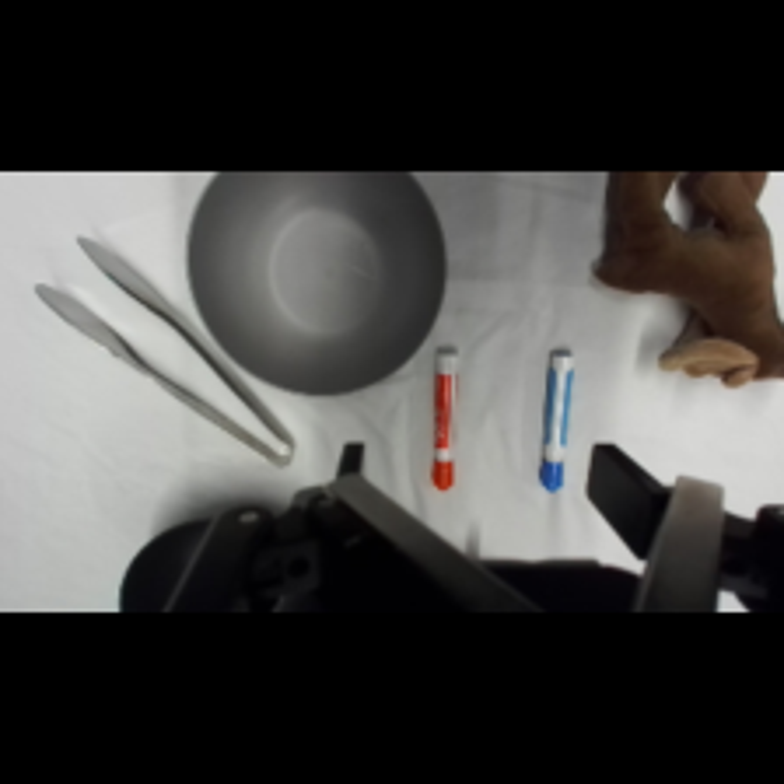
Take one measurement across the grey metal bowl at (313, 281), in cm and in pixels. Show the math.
Actual span ≈ 18.3 cm
Opposite edges: (194, 283), (442, 283)
Span in pixels = 442 − 194 = 248 px
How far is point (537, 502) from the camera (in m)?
0.402
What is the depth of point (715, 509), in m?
0.097
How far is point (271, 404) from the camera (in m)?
0.373
